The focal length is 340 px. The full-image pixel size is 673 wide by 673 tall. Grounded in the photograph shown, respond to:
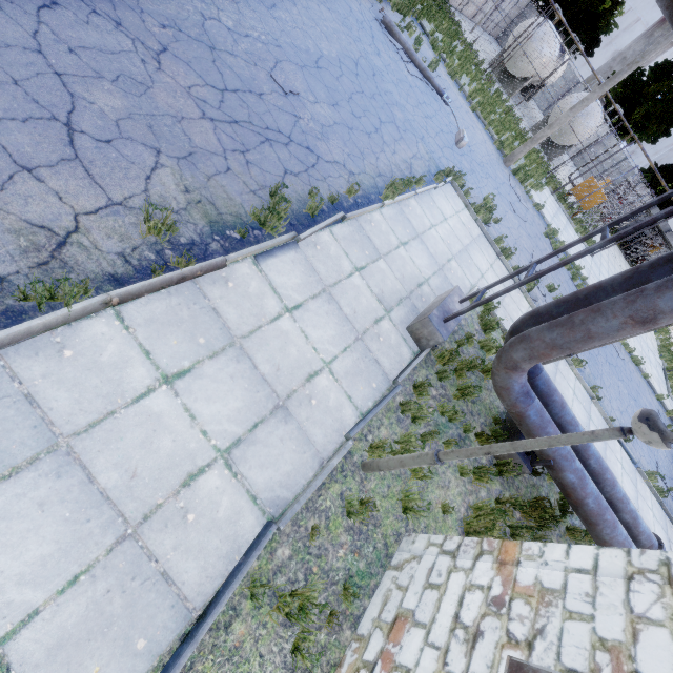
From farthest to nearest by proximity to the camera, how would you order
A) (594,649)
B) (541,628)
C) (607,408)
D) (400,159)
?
(607,408) > (400,159) > (541,628) > (594,649)

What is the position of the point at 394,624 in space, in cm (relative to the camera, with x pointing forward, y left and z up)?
(369, -64, -316)

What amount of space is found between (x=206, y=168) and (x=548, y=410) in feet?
25.3

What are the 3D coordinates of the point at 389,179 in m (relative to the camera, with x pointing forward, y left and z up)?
(8.72, -1.38, 4.07)

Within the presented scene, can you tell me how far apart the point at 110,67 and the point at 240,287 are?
11.9 feet

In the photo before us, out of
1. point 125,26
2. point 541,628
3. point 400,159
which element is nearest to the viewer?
point 541,628

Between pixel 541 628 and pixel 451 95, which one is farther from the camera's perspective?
pixel 451 95

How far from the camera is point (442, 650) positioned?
10.4 ft

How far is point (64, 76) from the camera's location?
14.1 ft

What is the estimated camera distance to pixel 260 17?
7.80 m

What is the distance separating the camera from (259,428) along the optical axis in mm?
4062

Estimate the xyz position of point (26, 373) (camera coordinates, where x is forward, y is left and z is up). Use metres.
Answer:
(3.01, 2.77, -0.33)

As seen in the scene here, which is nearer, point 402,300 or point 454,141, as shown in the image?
point 402,300

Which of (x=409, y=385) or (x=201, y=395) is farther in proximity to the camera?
(x=409, y=385)

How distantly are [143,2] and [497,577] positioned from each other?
31.9 ft

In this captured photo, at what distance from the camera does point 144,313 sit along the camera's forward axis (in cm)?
381

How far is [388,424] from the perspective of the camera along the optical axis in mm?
5469

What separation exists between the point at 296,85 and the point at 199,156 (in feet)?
13.2

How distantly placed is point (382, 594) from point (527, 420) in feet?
12.7

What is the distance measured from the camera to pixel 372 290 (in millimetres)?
6512

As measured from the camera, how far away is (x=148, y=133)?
4.75 meters

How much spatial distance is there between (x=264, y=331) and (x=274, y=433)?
1.39m

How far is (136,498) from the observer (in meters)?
3.15
